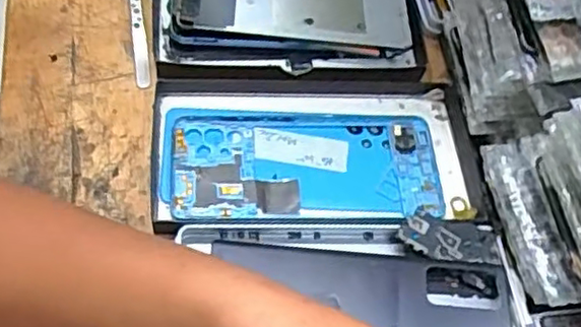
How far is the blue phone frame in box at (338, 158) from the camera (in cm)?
41.9
